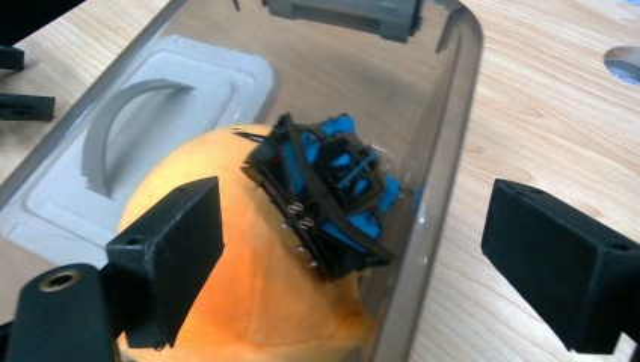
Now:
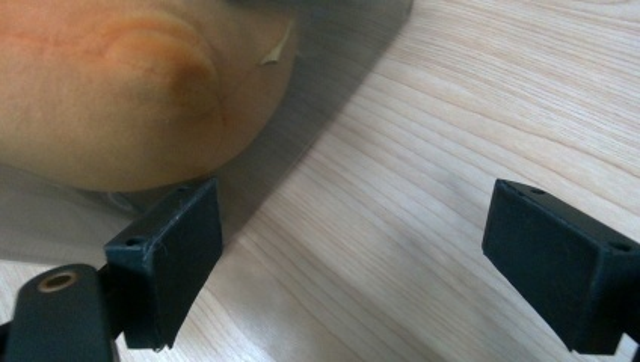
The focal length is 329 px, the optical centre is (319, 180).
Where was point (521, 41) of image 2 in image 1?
[466, 205]
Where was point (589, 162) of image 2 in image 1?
[501, 302]
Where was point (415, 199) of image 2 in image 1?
hidden
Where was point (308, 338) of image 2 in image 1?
out of view
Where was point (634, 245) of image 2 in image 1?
on the gripper
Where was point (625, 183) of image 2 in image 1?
[519, 317]
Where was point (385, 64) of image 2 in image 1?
hidden
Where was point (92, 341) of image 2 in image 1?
on the gripper
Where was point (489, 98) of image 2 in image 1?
[445, 250]
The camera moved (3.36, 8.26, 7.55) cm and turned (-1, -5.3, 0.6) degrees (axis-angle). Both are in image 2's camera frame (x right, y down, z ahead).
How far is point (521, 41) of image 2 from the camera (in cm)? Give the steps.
Match in image 1: (466, 205)
Lens distortion: small
Corrected for the turn = (466, 205) rotated by (1, 5.3, -0.6) degrees = (504, 199)
Disparity in y = 199 - 41 = 158 px
Pixels from centre = 199 - 180 = 19 px
Depth = (focal length * move down - pixels from centre * move ahead) / disparity = (329 * 8.26 - 19 * 7.55) / 158 = (2717.54 - 143.45) / 158 = 2574.09 / 158 = 16.3 cm
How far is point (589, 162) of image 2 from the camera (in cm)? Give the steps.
Match in image 1: (501, 302)
Lens distortion: small
Corrected for the turn = (501, 302) rotated by (1, 5.3, -0.6) degrees = (543, 300)
Disparity in y = 300 - 162 = 138 px
Pixels from centre = 300 - 180 = 120 px
Depth = (focal length * move down - pixels from centre * move ahead) / disparity = (329 * 8.26 - 120 * 7.55) / 138 = (2717.54 - 906) / 138 = 1811.54 / 138 = 13.1 cm
